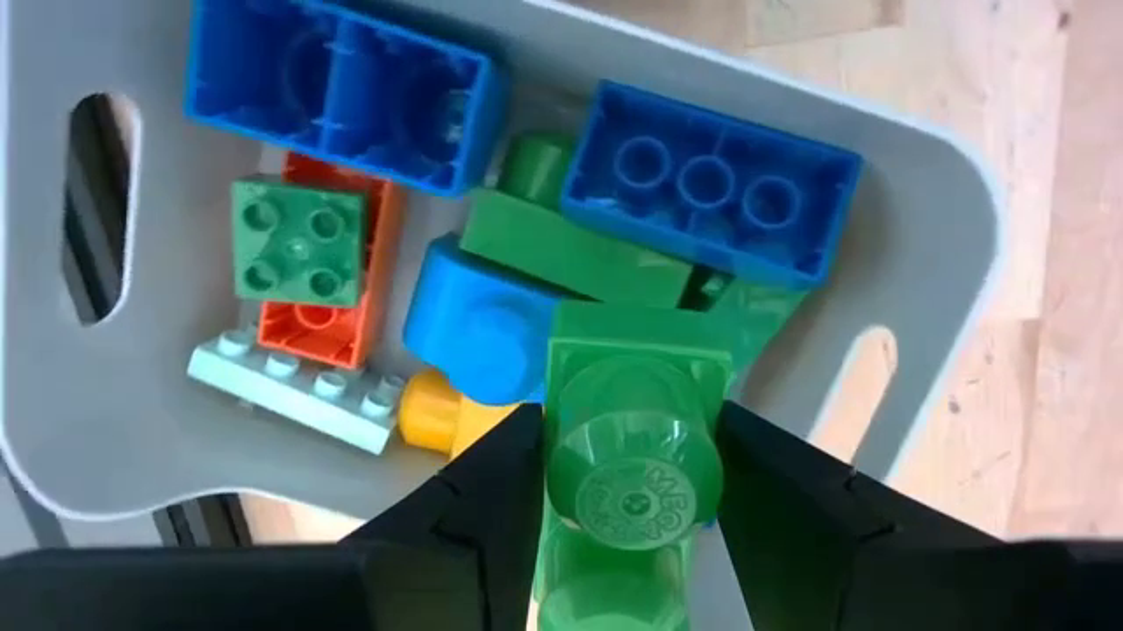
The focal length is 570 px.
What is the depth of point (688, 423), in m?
0.082
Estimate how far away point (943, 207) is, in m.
0.112
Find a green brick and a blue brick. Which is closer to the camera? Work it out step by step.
Green brick: at (299, 225), depth ≈ 15.1 cm
Blue brick: at (708, 186), depth ≈ 13.1 cm
Depths: 13.1 < 15.1
Closer to the camera: blue brick
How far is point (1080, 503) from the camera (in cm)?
21.7
